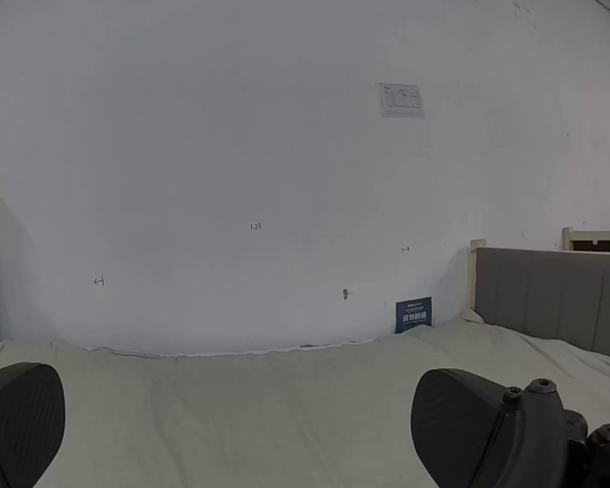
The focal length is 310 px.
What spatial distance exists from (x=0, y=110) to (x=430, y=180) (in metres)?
2.036

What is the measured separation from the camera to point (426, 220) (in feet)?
4.187

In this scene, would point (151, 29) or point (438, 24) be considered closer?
point (151, 29)

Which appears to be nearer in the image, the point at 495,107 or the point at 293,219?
the point at 293,219

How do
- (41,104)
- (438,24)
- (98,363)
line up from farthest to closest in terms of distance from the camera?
1. (438,24)
2. (41,104)
3. (98,363)

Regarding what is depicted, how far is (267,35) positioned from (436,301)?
134.7 cm

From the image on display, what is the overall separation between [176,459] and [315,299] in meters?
0.799

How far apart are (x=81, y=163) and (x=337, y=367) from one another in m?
1.218

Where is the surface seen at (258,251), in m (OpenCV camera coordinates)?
(-0.171, 0.028, 1.141)

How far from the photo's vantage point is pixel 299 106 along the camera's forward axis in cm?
115.1

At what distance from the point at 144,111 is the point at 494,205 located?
63.80 inches

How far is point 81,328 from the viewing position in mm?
1017

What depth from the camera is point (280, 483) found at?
43.8 centimetres

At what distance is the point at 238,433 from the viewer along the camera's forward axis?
0.579 m

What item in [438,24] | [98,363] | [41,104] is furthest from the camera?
[438,24]

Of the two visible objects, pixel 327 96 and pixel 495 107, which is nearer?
pixel 327 96

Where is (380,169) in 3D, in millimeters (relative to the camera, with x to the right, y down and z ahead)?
(314, -294, 1228)

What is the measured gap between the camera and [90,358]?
33.19 inches

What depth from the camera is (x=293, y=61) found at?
3.737 ft

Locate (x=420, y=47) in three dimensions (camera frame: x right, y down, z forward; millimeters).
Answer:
(609, -918, 1259)

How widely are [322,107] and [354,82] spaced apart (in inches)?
7.80

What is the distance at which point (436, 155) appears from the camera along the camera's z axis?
1279 mm

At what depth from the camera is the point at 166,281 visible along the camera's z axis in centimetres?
107.8
